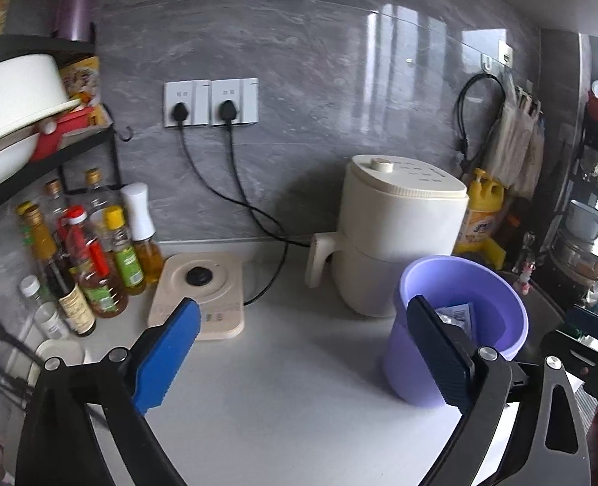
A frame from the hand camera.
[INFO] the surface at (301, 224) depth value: 59cm
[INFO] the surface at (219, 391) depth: 33cm
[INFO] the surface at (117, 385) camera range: 5cm
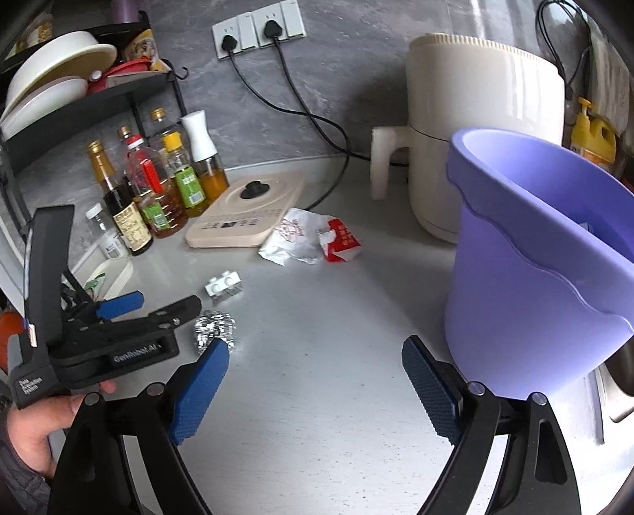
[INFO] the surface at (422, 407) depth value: 16cm
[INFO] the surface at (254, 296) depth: 28cm
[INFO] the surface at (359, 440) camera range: 15cm
